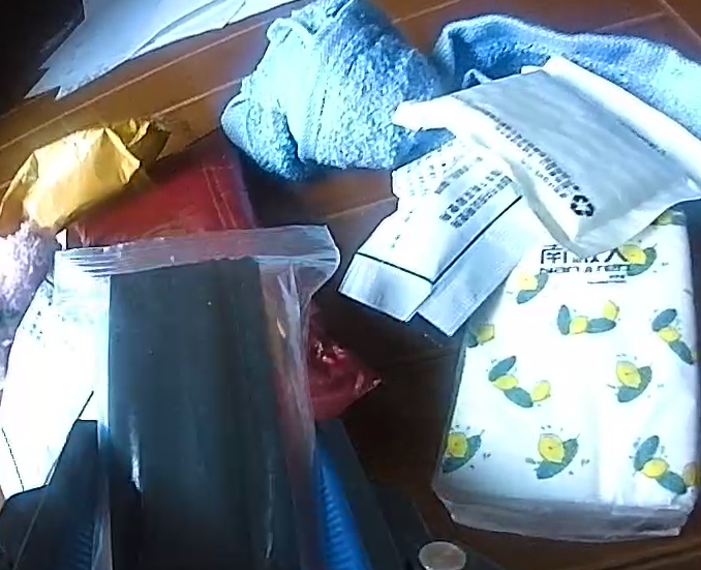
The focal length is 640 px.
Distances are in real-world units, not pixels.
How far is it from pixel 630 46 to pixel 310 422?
156mm

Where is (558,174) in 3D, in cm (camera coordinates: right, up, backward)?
(5.0, 2.5, -14.4)

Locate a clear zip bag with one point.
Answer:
(201, 401)

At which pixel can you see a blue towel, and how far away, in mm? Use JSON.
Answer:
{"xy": [357, 80], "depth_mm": 188}

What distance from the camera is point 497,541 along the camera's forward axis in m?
0.131

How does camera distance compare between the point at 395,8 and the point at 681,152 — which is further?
the point at 395,8

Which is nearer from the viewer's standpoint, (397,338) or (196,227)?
(397,338)

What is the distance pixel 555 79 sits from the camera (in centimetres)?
18.5

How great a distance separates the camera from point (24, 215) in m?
0.228

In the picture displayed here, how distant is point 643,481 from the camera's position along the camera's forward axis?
0.106 meters

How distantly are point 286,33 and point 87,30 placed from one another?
39.7 cm

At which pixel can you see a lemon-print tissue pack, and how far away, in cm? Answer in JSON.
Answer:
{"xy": [582, 401], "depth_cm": 12.0}

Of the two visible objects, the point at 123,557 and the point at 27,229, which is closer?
the point at 123,557

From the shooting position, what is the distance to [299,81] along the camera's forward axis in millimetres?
199

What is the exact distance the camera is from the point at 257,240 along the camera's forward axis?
0.141 metres

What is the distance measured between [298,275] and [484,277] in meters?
0.043

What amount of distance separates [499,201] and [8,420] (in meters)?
0.182

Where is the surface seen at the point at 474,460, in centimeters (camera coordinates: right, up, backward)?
(2.6, -3.4, -12.2)

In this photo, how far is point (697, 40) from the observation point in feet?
0.681

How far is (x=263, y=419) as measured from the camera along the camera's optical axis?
0.112 m
